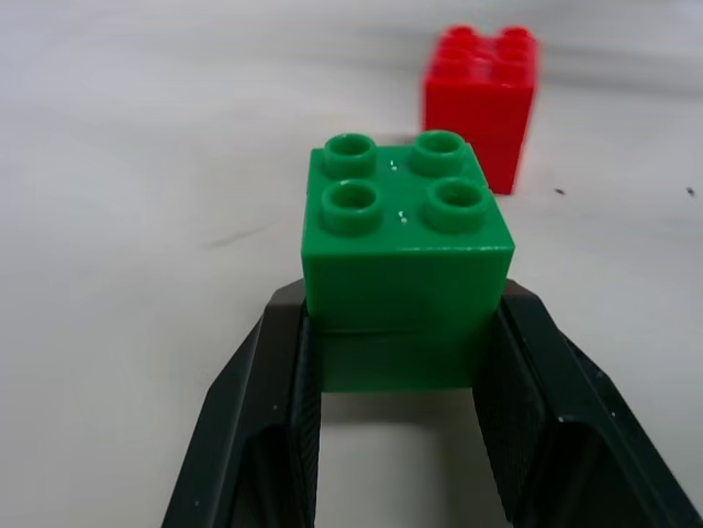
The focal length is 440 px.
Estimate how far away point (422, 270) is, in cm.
6.9
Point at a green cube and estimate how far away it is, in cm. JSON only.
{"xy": [408, 274], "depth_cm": 6.9}
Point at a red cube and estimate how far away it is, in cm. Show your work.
Pixel: (482, 92)
Edges: (423, 90), (529, 115)
Apparent size = sqrt((529 - 423)^2 + (115 - 90)^2) = 109 px
Actual size: about 3.1 cm
Distance from the camera = focal length * actual size / apparent size = 440 * 3.1 / 109 = 12.5 cm
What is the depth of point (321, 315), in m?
0.075
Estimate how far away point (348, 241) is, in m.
0.069
